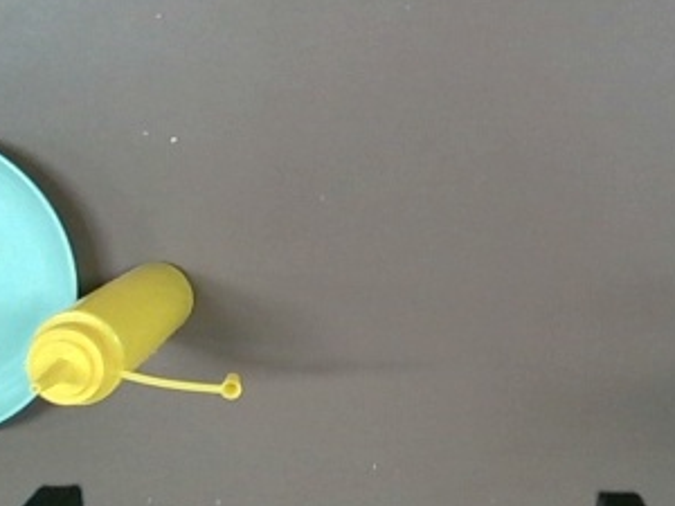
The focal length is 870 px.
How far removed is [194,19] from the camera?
21.20 inches

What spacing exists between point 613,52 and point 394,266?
0.190 metres

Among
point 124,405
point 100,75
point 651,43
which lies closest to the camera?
point 651,43

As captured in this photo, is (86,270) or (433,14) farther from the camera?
(86,270)

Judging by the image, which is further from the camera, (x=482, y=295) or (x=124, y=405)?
(x=124, y=405)

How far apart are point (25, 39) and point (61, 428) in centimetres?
25.3

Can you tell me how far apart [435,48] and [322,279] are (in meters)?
0.162

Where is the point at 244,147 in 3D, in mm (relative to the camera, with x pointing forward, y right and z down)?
(550, -58, -67)

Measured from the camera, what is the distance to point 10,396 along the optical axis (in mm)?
572

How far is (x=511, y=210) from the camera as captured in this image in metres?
0.541

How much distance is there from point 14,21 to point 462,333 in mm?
343

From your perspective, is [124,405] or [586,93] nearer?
[586,93]

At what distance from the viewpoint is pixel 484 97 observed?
1.740 ft

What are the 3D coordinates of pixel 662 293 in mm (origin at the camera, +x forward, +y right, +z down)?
(543, 207, 26)

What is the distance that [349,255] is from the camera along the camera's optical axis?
556mm

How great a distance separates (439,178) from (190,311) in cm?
18.0

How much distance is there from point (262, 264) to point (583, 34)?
247mm

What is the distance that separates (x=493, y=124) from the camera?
0.533 m

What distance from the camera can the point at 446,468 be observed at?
576mm

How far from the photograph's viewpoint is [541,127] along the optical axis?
1.741ft

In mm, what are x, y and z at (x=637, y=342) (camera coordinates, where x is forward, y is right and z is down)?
(550, 193, 58)

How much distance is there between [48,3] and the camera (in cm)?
54.5

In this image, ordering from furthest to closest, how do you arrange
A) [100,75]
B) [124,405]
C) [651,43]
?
[124,405]
[100,75]
[651,43]
